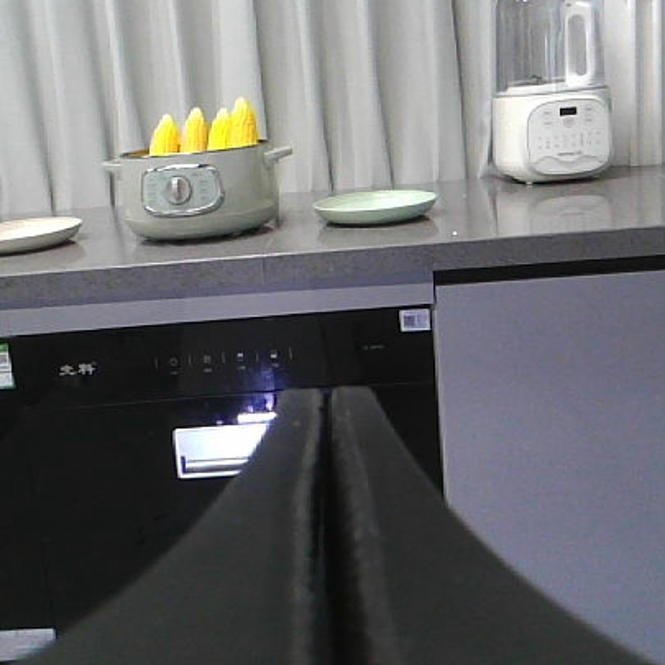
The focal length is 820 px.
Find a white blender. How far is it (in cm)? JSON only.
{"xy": [552, 135], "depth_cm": 141.9}
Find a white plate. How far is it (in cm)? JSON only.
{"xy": [20, 233], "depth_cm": 137.6}
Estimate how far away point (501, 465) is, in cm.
115.3
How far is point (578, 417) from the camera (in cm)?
106.0
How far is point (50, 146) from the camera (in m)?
1.75
